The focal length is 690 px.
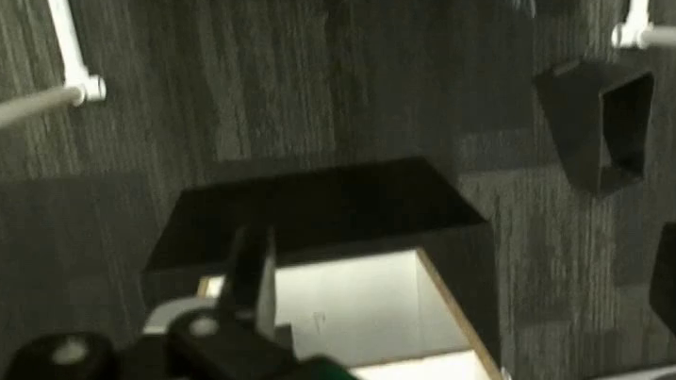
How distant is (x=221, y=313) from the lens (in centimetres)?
11.3

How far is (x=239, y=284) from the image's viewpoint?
0.128 metres

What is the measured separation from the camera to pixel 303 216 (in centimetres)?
108.7

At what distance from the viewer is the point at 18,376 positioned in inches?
3.82

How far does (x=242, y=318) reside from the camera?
11.6cm

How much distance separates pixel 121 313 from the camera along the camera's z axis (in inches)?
57.27

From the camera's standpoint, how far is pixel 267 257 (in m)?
0.138
